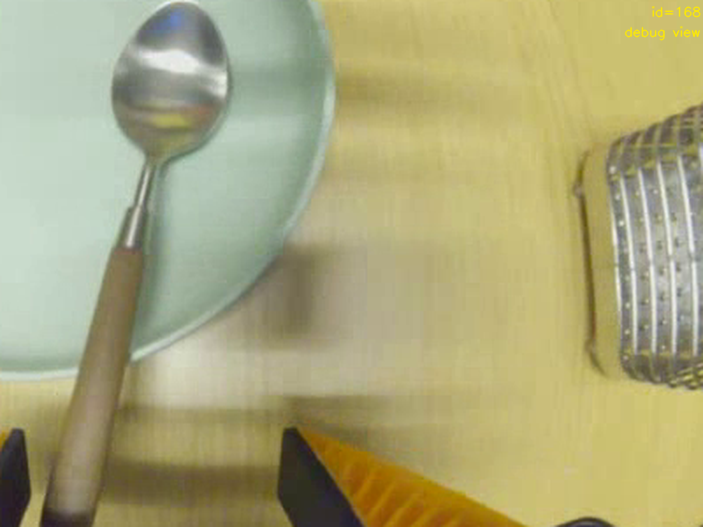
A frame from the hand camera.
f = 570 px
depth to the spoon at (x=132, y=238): 6.0 inches.
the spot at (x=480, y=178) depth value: 8.0 inches.
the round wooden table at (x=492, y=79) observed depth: 8.3 inches.
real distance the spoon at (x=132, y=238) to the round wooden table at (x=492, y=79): 6.0 inches.
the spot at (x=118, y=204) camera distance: 6.7 inches.
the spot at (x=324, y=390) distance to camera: 7.2 inches.
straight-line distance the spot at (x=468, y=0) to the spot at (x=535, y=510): 9.3 inches.
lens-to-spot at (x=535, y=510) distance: 7.8 inches.
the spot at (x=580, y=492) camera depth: 8.0 inches.
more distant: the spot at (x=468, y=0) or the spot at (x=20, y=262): The spot at (x=468, y=0).
